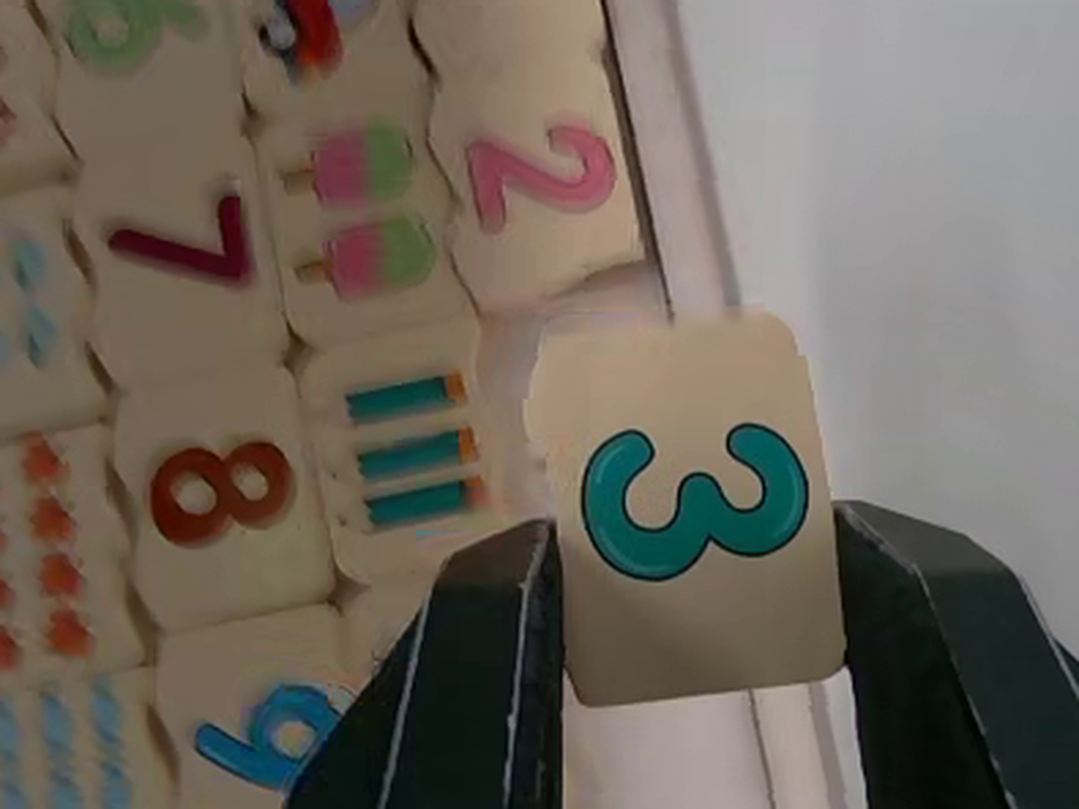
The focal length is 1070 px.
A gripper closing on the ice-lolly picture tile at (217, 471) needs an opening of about 2.6 cm.
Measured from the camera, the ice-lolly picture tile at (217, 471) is 15.3 cm away.
